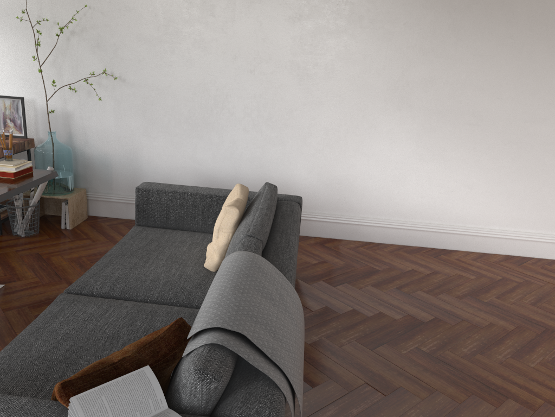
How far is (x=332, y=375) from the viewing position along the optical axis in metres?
2.63

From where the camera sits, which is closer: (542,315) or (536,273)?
(542,315)

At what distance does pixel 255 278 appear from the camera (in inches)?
75.2

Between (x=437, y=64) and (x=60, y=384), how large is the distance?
12.8 ft

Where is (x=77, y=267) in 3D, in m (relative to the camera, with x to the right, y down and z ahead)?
(-1.52, 0.37, 3.66)

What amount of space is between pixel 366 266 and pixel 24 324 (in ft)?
8.48

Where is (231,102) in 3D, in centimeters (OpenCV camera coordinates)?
(-42, -106, 438)

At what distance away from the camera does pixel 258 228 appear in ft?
8.23

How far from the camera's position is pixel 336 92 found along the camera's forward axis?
428cm

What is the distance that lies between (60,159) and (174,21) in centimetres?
158

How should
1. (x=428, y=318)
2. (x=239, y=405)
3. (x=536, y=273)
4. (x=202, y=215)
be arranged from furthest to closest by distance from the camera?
(x=536, y=273), (x=202, y=215), (x=428, y=318), (x=239, y=405)

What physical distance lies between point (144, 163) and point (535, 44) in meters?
3.62

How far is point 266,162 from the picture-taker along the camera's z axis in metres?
4.53

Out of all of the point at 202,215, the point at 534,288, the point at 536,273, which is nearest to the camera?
the point at 202,215

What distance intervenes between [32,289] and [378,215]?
300 cm

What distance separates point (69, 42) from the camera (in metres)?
4.31

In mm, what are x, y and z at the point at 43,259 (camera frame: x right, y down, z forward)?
(-1829, 314, 3750)

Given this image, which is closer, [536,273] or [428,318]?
[428,318]

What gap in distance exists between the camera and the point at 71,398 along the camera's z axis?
1.24 m

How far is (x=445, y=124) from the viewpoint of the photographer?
430cm

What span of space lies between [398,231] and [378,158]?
0.74 m

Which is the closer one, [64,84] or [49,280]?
[49,280]

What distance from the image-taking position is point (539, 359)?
9.61 ft
